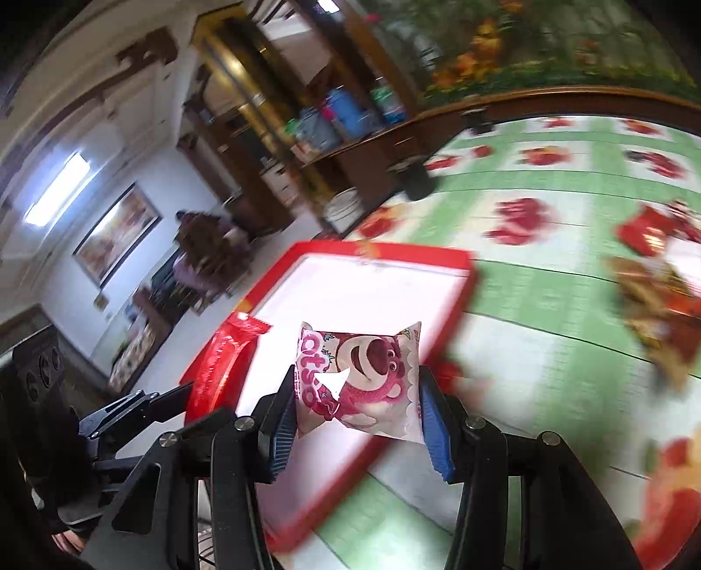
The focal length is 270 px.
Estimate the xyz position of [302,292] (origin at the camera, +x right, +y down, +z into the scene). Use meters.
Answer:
(-0.068, -0.012, 0.325)

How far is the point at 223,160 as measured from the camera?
3.054m

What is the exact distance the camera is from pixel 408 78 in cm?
105.1

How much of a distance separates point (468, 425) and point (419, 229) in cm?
27.6

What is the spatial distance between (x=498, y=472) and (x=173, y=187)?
18.264 ft

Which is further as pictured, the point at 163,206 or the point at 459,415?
the point at 163,206

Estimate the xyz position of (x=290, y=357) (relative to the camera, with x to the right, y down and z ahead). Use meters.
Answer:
(-0.065, 0.054, 0.253)

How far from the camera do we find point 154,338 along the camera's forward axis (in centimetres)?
331.8

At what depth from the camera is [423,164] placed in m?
0.351

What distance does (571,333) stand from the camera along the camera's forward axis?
132 mm

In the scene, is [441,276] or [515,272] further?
[441,276]

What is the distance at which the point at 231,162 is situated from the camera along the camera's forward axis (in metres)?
3.051

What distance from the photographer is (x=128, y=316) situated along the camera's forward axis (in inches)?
129.88

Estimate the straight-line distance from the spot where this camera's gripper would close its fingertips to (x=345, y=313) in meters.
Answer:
0.133

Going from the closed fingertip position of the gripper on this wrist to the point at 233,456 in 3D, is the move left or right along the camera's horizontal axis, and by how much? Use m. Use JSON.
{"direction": "left", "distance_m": 0.035}

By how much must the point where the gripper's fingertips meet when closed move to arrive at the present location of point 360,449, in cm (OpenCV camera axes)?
(0.1, 5.0, 1.4)

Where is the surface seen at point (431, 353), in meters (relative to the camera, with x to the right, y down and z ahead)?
(0.049, 0.034, 0.173)

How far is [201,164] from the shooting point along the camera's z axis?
3.880 metres

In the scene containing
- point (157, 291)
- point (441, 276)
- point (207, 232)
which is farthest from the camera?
point (157, 291)

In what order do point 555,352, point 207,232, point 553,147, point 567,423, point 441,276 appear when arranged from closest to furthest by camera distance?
point 567,423 → point 555,352 → point 441,276 → point 553,147 → point 207,232

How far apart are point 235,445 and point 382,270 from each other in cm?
23.3

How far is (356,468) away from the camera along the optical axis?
144mm

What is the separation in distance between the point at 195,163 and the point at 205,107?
1.619 meters

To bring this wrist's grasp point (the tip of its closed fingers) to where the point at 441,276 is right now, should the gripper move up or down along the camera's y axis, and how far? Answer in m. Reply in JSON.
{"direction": "up", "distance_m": 0.059}

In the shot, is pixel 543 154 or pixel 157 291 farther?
pixel 157 291

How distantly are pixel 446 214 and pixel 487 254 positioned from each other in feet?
0.342

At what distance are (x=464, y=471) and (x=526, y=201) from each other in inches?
11.21
